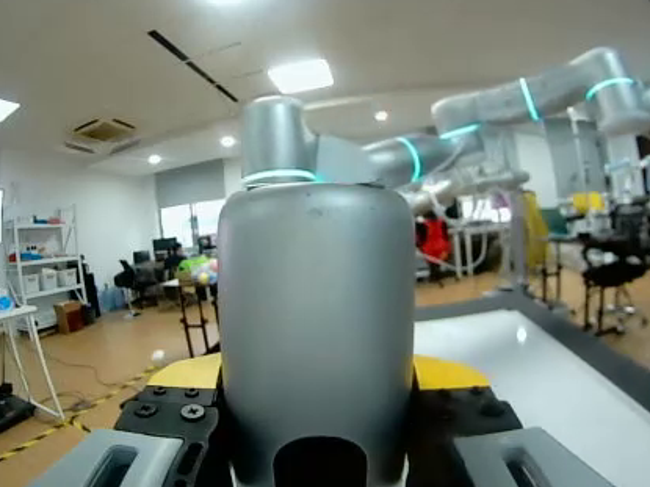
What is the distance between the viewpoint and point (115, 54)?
1.970 m

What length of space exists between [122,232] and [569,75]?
231.33 inches

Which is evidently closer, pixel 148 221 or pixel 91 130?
pixel 91 130

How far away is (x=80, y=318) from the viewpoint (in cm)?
348.1

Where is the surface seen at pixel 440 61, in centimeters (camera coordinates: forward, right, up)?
(301.7, 125.5, 192.4)

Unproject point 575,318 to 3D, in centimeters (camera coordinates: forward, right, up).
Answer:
(207.1, 200.7, -65.6)

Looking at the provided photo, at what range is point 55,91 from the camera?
2.129 meters

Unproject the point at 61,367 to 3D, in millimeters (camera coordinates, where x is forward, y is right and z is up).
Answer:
(2173, -2385, -1201)

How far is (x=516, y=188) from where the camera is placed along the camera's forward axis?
1.919m

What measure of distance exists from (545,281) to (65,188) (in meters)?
5.979

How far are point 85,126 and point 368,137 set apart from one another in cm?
421.7

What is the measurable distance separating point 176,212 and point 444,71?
4.633m

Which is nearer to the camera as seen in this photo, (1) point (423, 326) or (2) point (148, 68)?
(1) point (423, 326)

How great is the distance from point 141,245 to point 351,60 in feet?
15.018

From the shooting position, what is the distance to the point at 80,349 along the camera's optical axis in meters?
2.655

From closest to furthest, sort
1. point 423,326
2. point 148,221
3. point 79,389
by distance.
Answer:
point 423,326
point 79,389
point 148,221

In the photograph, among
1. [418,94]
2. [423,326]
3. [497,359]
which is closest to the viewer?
[497,359]

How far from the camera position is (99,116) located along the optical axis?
297.2 centimetres

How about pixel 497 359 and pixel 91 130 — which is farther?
pixel 91 130

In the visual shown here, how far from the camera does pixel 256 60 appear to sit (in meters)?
2.698

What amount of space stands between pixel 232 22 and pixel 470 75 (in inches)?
111.76

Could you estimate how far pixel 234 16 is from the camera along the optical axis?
195.7 centimetres

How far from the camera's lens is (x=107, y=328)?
3541 mm
